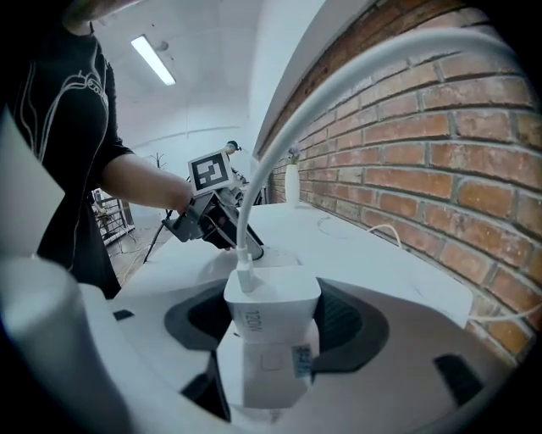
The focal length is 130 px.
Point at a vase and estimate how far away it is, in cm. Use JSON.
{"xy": [292, 187], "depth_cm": 61.8}
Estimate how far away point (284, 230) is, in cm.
39.8
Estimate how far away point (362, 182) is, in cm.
33.5
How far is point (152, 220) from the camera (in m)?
2.317
